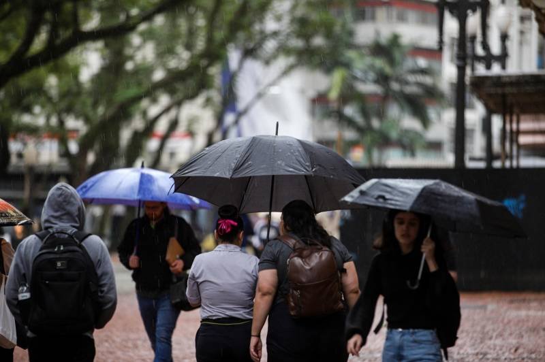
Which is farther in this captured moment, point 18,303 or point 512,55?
point 512,55

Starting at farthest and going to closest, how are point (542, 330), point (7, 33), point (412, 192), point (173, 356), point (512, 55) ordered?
point (512, 55)
point (7, 33)
point (542, 330)
point (173, 356)
point (412, 192)

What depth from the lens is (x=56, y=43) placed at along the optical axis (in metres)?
31.2

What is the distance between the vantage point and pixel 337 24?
187ft

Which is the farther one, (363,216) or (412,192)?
(363,216)

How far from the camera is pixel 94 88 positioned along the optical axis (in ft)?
184

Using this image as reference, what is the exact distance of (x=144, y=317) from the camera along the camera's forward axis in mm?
14522

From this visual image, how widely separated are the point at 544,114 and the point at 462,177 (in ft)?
41.9

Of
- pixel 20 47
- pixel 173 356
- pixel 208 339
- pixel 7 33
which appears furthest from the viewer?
pixel 7 33

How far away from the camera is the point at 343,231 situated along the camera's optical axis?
102 ft

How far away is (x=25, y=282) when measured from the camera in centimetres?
1012

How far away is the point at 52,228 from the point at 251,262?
1.46 metres

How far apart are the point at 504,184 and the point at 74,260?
22160 mm

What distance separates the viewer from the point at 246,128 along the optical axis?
65.4 metres

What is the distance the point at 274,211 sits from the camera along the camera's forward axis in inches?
524

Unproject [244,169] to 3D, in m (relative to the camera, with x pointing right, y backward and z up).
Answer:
(-0.19, -11.61, 0.08)

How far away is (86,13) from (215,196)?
31.2 m

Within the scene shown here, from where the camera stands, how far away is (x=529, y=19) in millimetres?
72178

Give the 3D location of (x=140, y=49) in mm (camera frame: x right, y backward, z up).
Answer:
(-4548, -59299, 4548)

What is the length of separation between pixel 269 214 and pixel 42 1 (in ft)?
56.8

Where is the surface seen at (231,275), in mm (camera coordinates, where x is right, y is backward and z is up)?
(-258, -10921, -600)

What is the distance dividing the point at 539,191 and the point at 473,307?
407 cm

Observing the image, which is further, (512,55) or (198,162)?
(512,55)
